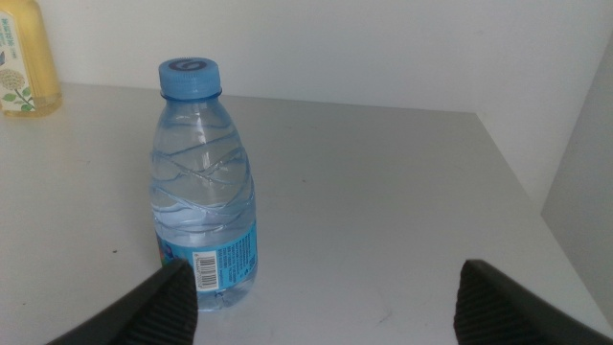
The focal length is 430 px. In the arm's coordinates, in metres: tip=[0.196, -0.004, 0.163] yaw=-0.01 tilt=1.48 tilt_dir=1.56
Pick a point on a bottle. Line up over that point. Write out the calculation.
Bottle: at (201, 191)
Spot straight below the gripper: below the picture
Gap right in the picture: about -0.064 m
Gap up in the picture: about 0.121 m
Picture right, in the arm's axes = (cos(yaw), sin(yaw)) = (cos(-0.01), sin(-0.01)) = (1.000, -0.010)
Picture up, in the arm's axes = (-sin(yaw), cos(yaw)) = (0.010, 1.000)
Move = gap right * picture right + gap up * picture up = -0.064 * (1.000, -0.010) + 0.121 * (0.010, 1.000) = (-0.063, 0.122) m
Target = tip + move = (0.196, -0.004) + (-0.063, 0.122) = (0.133, 0.118) m
Length of the move = sqrt((-0.063)^2 + 0.122^2) = 0.137 m
Lined up already (within 0.02 m)? 0.137 >= 0.02, so no
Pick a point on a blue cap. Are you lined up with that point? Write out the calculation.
Blue cap: at (190, 82)
Spot straight below the gripper: below the picture
Gap right in the picture: about -0.064 m
Gap up in the picture: about 0.119 m
Picture right, in the arm's axes = (cos(yaw), sin(yaw)) = (cos(-0.01), sin(-0.01)) = (1.000, -0.010)
Picture up, in the arm's axes = (-sin(yaw), cos(yaw)) = (0.010, 1.000)
Move = gap right * picture right + gap up * picture up = -0.064 * (1.000, -0.010) + 0.119 * (0.010, 1.000) = (-0.063, 0.120) m
Target = tip + move = (0.196, -0.004) + (-0.063, 0.120) = (0.133, 0.116) m
Length of the move = sqrt((-0.063)^2 + 0.120^2) = 0.136 m
Lined up (within 0.02 m)? 0.136 >= 0.02, so no
